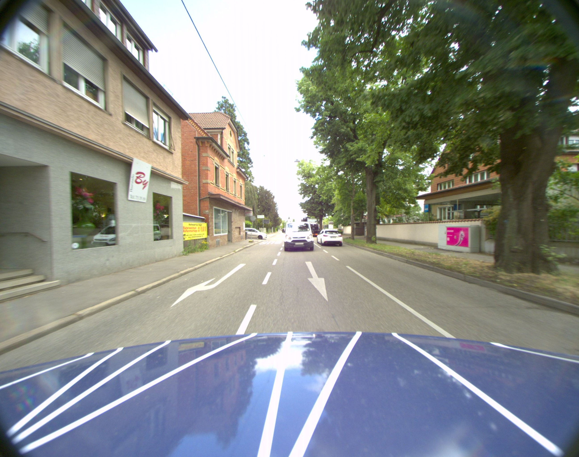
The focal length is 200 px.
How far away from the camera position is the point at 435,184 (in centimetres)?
2734

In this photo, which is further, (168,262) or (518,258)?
(168,262)

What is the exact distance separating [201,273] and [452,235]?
546 inches

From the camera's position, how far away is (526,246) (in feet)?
17.1

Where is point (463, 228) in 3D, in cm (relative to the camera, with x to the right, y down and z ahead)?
(967, -12, 1137)

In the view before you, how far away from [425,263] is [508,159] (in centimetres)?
432

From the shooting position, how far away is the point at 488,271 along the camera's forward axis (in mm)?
6127

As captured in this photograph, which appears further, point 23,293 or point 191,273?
point 191,273

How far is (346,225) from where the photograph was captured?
36975mm

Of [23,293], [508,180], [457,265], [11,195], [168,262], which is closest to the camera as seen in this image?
[23,293]

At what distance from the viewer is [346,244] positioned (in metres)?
19.3

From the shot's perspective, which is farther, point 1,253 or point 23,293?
point 1,253

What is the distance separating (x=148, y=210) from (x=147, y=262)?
210 cm

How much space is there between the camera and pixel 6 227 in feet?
15.7

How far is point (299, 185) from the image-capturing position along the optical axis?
47.6 m

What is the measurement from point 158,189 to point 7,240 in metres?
4.62

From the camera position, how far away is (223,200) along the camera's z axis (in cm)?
1479

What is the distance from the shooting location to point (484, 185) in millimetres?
12445

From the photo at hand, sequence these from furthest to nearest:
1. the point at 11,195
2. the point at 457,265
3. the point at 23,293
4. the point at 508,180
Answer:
1. the point at 457,265
2. the point at 508,180
3. the point at 11,195
4. the point at 23,293

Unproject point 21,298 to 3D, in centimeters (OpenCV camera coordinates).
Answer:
(-563, 142, 425)

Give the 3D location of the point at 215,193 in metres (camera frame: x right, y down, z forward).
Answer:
(-5.72, -2.86, 15.44)

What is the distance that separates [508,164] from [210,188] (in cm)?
1486

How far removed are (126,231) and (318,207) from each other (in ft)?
125
